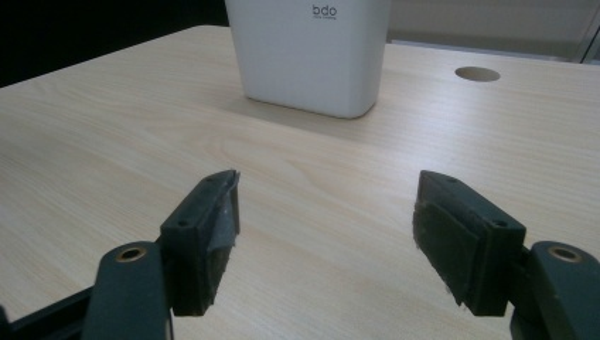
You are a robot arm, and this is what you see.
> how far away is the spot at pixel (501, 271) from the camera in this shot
6.9 cm
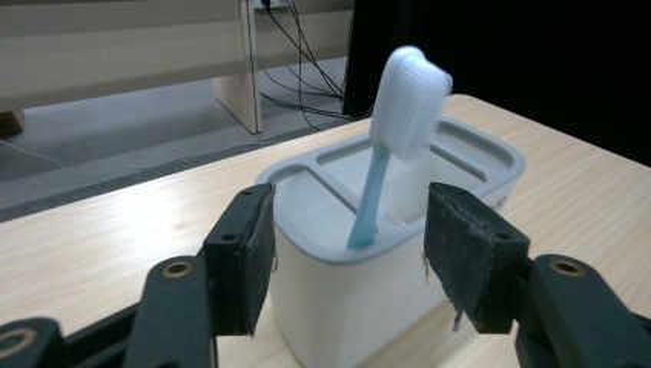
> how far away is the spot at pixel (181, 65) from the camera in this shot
135.8 cm
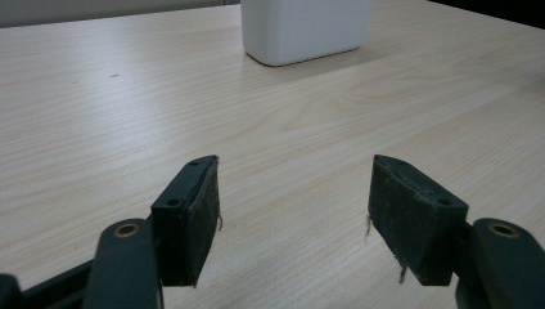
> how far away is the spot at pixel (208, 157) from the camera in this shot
9.8 cm
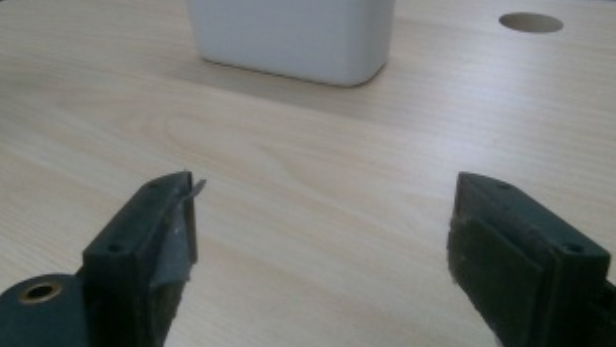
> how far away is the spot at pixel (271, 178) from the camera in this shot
22.6 cm
